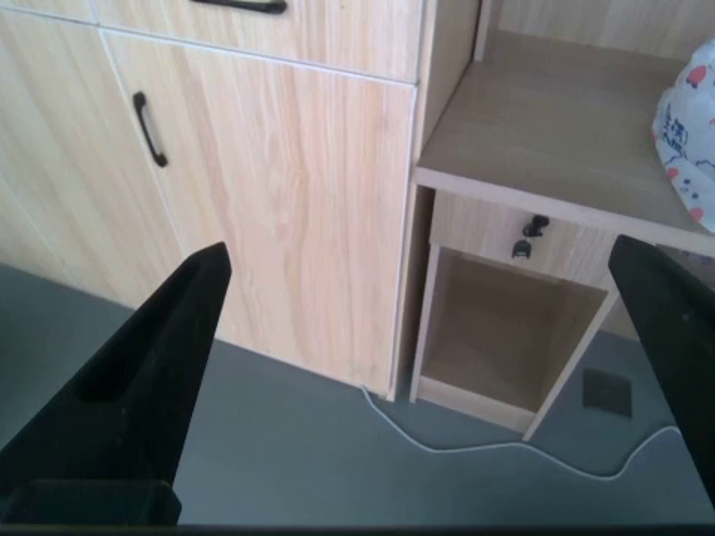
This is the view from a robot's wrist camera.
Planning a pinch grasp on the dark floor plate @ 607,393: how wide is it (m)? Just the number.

0.107

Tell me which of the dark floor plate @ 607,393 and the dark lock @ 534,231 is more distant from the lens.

dark floor plate

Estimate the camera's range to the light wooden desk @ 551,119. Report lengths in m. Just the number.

0.673

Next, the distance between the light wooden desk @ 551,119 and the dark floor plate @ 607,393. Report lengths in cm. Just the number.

68.3

